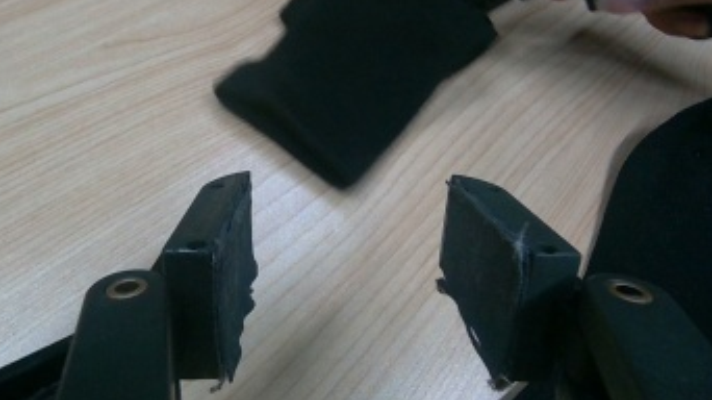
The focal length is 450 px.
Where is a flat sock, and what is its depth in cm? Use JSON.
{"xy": [690, 186], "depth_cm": 20.3}
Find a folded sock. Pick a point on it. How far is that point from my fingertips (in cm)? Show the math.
Where the fingertips would meet: at (349, 222), depth ~ 11.2 cm
Folded sock: at (357, 61), depth ~ 20.4 cm
Forward = object depth - fingertip depth = 20.4 - 11.2 = 9.2 cm
Right of the fingertips ~ 1.2 cm
Down from the fingertips ~ -6.7 cm
Straight-line distance = sqrt(forward**2 + right**2 + down**2) = sqrt(9.2**2 + 1.2**2 + (-6.7)**2) = 11.4 cm
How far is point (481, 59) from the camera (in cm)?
24.0
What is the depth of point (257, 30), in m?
0.222
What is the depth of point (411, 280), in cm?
16.1
